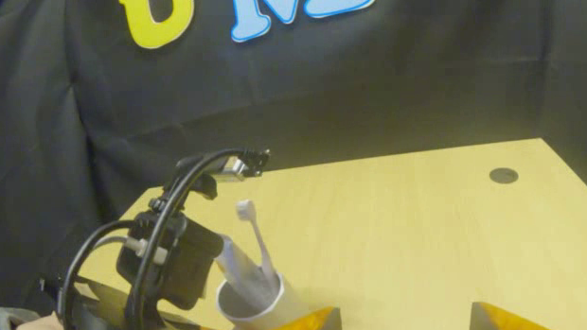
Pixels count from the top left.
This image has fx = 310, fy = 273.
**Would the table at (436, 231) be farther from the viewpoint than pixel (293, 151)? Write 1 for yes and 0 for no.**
0

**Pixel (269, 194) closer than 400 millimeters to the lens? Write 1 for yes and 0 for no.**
0

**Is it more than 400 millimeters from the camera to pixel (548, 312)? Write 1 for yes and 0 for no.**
0

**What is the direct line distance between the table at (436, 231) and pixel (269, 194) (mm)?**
Roughly 381 millimeters

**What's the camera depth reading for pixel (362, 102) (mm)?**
Roughly 627 millimeters

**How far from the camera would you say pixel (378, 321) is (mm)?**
Roughly 289 millimeters

